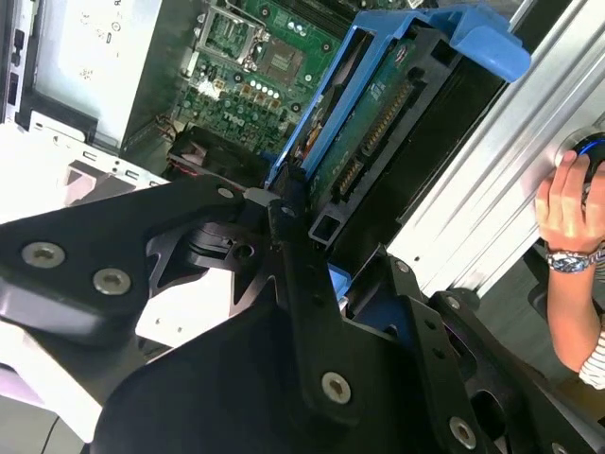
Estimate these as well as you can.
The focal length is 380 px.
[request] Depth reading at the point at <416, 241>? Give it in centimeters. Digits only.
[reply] 56.1
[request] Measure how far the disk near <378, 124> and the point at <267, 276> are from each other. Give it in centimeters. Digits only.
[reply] 5.6
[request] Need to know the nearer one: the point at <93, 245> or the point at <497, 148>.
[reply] point at <93, 245>
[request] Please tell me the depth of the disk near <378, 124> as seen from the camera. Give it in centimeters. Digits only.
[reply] 11.3
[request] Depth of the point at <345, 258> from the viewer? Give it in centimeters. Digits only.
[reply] 12.9
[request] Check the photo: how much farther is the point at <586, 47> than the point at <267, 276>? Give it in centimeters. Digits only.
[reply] 33.0
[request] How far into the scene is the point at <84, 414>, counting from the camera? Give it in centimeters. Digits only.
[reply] 6.1
